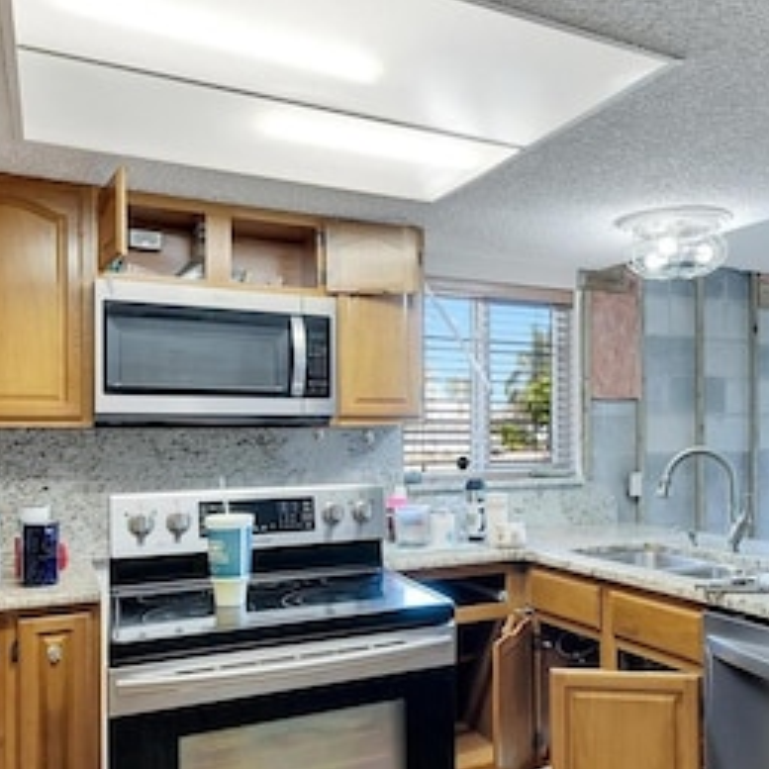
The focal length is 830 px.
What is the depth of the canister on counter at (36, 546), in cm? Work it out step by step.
Edges: (39, 505), (38, 587)
Actual size ≈ 22.7 cm
Apparent size = sqrt((39 - 38)^2 + (587 - 505)^2) = 82 px
Depth = focal length * actual size / apparent size = 830 * 22.7 / 82 = 229.8 cm
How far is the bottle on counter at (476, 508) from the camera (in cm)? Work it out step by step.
Edges: (474, 476), (476, 541)
Actual size ≈ 24.5 cm
Apparent size = sqrt((476 - 474)^2 + (541 - 476)^2) = 65 px
Depth = focal length * actual size / apparent size = 830 * 24.5 / 65 = 312.8 cm
